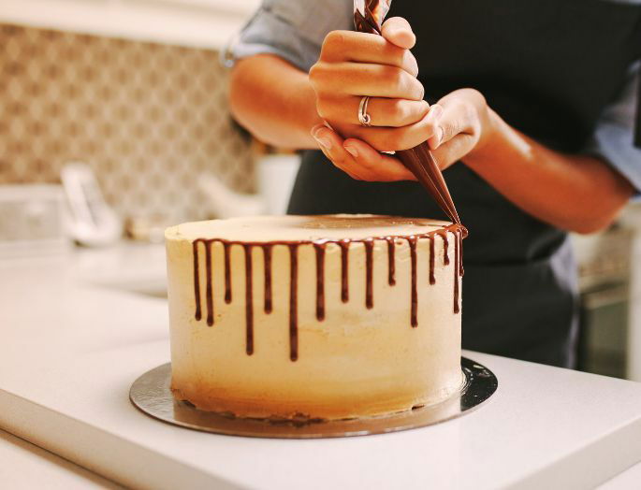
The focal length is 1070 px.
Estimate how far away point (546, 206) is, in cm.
107.3
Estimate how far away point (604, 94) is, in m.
1.10
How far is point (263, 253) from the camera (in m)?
0.73
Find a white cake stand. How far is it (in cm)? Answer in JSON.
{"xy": [227, 425], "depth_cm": 72.8}
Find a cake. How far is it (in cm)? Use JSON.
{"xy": [314, 313], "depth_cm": 73.6}
